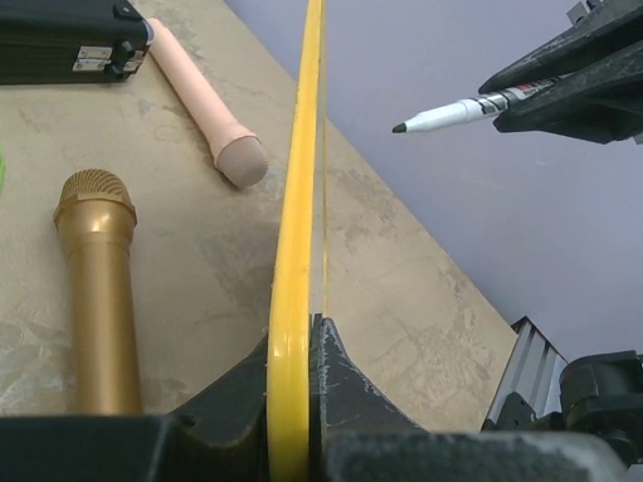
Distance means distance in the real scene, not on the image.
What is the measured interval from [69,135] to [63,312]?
16.6 centimetres

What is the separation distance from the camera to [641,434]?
0.361m

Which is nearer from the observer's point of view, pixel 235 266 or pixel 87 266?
pixel 87 266

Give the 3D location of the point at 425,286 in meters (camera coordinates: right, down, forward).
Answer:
(0.128, 0.056, 0.599)

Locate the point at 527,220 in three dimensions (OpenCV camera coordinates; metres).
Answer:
(0.290, -0.028, 0.680)

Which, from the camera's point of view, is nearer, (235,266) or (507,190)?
(235,266)

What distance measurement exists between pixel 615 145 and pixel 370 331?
1.345 ft

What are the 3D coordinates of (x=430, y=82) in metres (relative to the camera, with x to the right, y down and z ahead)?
(0.157, -0.227, 0.702)

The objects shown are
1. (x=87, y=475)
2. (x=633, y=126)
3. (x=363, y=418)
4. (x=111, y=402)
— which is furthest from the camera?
(x=111, y=402)

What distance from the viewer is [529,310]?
0.708 m

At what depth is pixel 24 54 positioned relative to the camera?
0.373m

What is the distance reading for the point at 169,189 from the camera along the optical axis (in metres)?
0.424

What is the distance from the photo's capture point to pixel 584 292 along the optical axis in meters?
0.667

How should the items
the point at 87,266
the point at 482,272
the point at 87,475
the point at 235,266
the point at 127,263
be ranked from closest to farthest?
the point at 87,475 → the point at 87,266 → the point at 127,263 → the point at 235,266 → the point at 482,272

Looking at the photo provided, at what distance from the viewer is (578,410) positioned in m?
0.386

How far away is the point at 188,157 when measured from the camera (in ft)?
1.538

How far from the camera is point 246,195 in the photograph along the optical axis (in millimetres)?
487

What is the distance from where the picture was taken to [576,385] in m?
0.400

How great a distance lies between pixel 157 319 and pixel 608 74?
11.47 inches

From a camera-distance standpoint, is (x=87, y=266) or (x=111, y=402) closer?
(x=111, y=402)

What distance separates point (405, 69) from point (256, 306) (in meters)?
0.471

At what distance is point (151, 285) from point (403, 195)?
0.487 m

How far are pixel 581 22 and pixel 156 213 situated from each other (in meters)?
0.317
